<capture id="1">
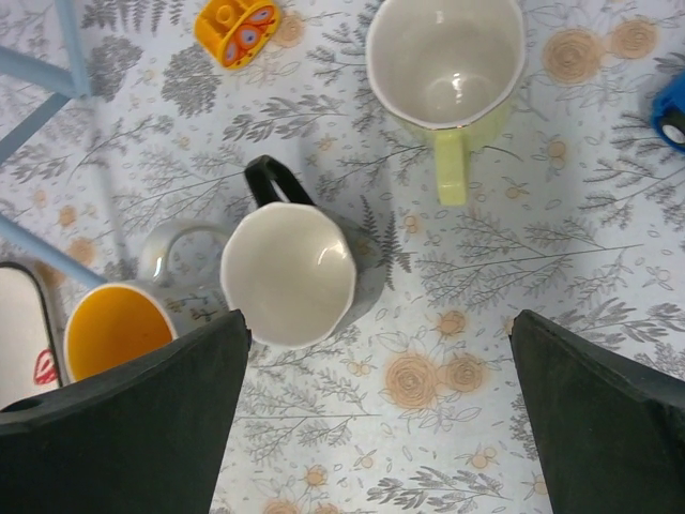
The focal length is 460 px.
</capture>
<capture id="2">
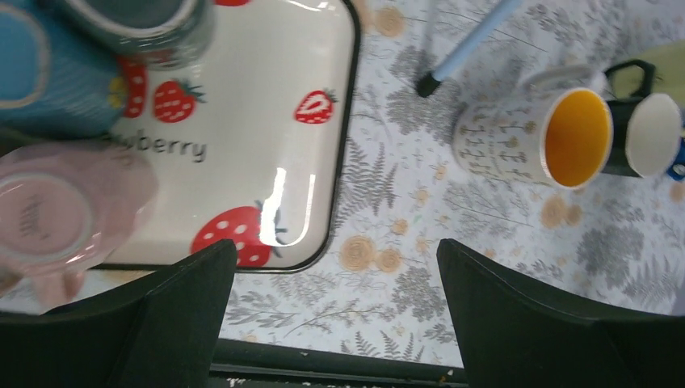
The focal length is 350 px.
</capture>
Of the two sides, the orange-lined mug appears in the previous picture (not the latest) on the left.
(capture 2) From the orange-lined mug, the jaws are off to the left as seen in the photo.
